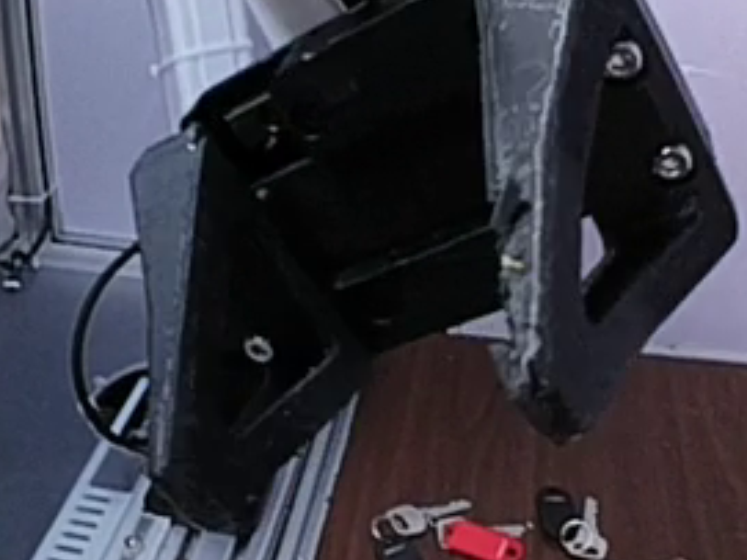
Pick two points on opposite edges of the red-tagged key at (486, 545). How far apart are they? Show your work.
Physical span ≈ 4.9 cm
Endpoints: (443, 531), (521, 557)
Span in pixels = sqrt((521 - 443)^2 + (557 - 531)^2) = 82 px
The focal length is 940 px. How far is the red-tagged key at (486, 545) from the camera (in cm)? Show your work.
Depth = focal length * physical span / span in pixels = 940 * 4.9 / 82 = 56.2 cm
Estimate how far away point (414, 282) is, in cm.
19.2
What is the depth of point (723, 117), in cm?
67.9
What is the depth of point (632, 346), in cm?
13.2
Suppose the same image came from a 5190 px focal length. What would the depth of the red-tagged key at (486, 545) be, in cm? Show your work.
Depth = focal length * physical span / span in pixels = 5190 * 4.9 / 82 = 310.1 cm
